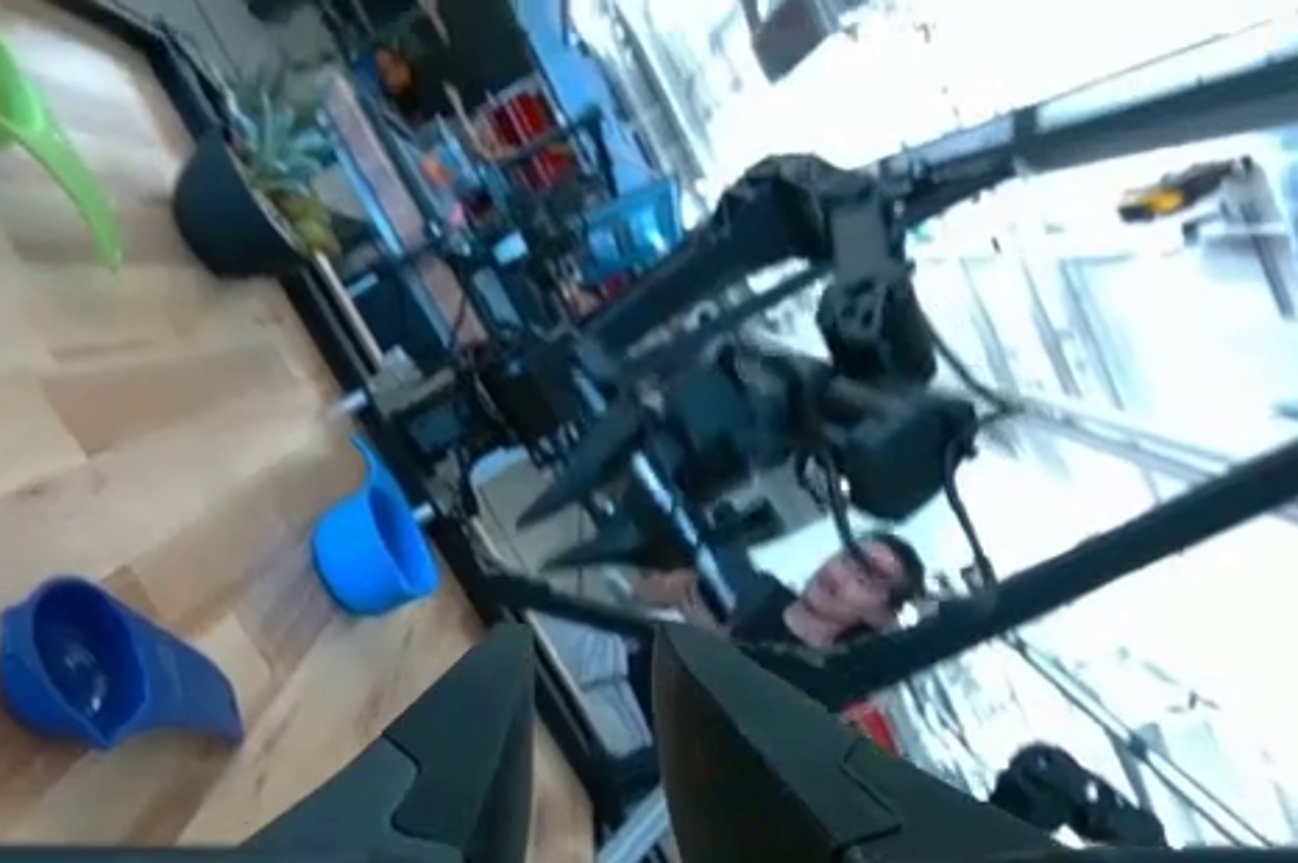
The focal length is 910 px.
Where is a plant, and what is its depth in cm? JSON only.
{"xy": [282, 148], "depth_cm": 56.9}
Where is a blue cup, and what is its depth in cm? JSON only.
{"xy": [104, 680], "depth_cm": 30.2}
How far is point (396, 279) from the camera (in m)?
1.876
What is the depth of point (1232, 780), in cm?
371.4
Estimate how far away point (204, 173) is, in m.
0.574
